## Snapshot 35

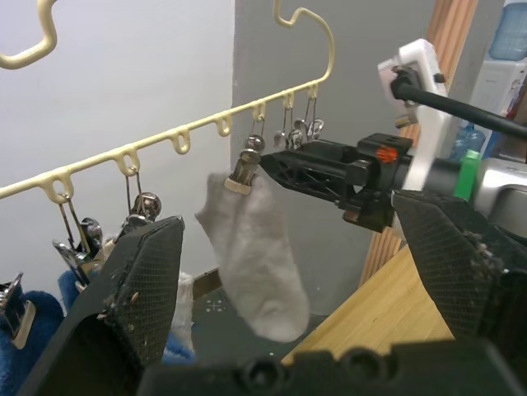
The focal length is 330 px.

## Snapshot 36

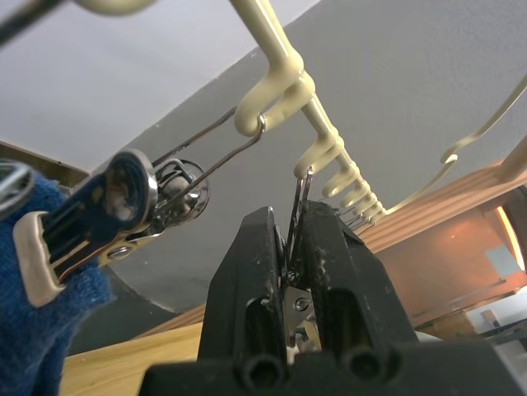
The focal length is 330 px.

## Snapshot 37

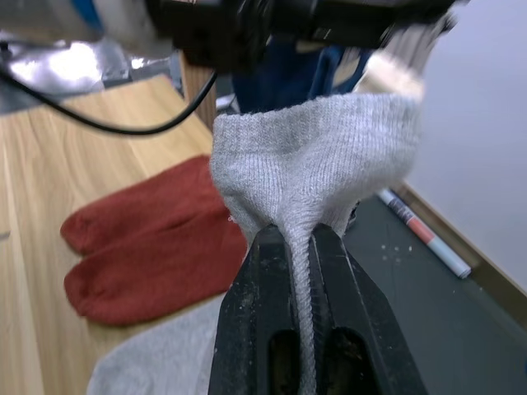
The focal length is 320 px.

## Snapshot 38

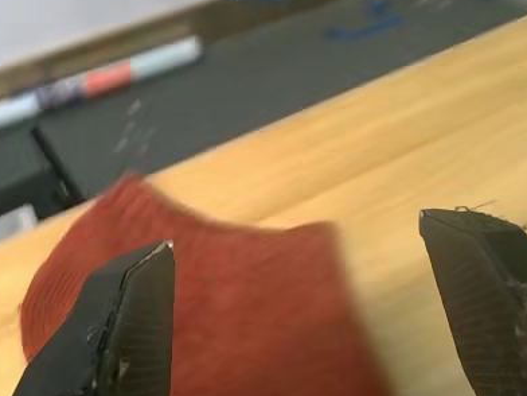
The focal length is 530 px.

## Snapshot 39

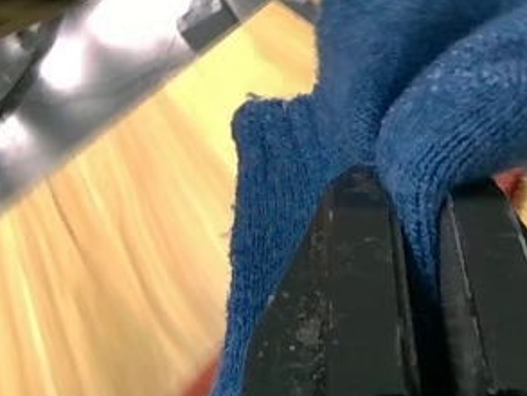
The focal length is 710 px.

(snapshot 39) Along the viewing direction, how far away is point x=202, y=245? 40.9 cm
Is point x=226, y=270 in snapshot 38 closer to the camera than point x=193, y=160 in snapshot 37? yes
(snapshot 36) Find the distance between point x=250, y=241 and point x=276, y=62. 4.3 cm
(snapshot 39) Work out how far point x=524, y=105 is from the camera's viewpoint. 7.9 cm
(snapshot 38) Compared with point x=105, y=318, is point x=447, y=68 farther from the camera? yes
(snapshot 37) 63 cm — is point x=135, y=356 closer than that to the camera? yes
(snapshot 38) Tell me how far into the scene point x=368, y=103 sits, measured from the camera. 23.4 cm
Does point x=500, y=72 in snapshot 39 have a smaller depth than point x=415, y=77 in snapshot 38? yes
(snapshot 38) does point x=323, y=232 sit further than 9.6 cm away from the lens yes
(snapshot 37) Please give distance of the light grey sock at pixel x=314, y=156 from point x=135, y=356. 25.0 cm
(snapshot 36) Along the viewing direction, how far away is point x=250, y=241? 8.0 cm
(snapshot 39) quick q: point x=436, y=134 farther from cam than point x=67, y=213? no
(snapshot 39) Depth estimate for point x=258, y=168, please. 11.1 cm
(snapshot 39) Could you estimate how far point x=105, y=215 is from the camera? 47.0 cm
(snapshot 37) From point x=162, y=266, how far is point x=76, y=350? 9.6 cm
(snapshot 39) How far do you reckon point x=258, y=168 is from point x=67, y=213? 40.2 cm
